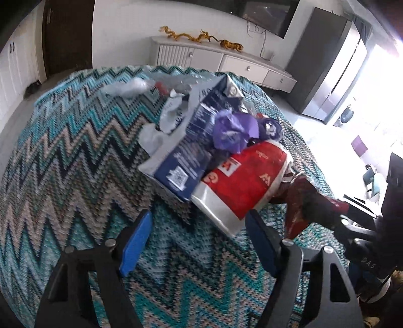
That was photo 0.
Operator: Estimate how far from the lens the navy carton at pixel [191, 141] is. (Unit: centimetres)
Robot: 12.1
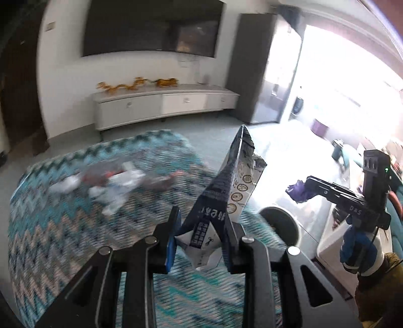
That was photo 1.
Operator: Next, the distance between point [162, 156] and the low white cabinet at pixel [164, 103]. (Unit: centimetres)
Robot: 121.0
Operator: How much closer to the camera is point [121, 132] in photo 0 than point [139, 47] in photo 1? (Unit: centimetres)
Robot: 89.2
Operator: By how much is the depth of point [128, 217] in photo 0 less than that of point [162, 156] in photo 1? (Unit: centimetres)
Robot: 29.9
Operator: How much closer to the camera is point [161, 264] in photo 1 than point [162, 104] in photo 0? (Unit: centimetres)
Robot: 18.0
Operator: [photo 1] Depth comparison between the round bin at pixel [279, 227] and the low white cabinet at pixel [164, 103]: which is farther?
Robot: low white cabinet
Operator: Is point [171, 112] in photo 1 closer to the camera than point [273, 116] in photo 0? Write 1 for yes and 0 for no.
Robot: 0
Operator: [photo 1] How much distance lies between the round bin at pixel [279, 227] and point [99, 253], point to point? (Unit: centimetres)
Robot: 75.3
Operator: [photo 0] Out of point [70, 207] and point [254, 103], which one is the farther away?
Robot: point [254, 103]
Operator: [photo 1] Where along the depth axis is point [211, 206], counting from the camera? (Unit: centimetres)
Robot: 9.6
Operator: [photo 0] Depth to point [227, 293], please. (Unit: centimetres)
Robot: 11.0
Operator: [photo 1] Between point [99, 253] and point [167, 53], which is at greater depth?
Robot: point [167, 53]
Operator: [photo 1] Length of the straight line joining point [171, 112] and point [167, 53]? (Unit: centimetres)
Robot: 71.0
